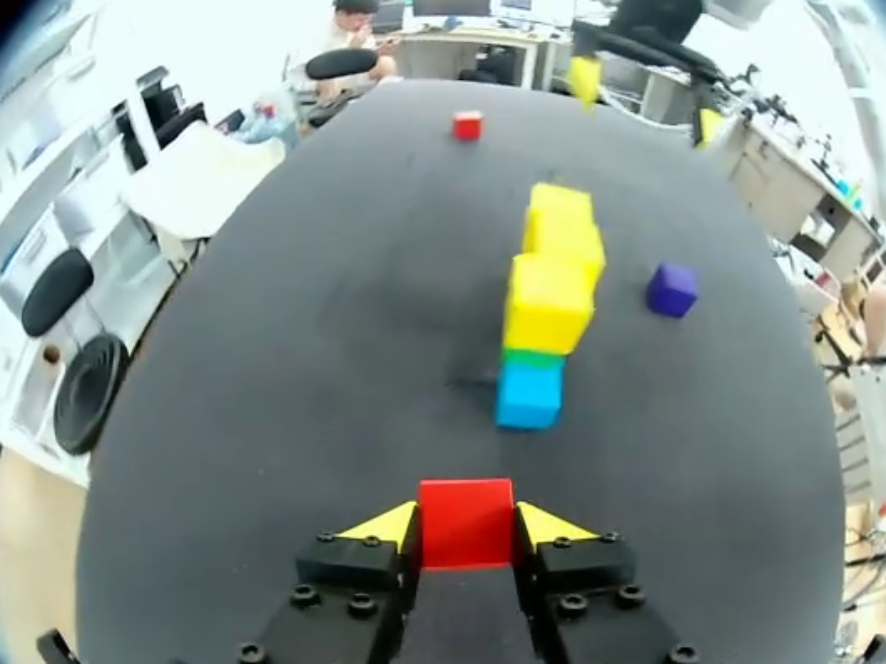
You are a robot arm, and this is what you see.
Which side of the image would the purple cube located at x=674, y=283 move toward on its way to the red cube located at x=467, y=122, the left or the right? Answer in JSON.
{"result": "left"}
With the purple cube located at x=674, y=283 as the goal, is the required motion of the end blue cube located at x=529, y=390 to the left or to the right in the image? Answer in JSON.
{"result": "right"}
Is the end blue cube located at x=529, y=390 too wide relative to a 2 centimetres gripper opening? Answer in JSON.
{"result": true}
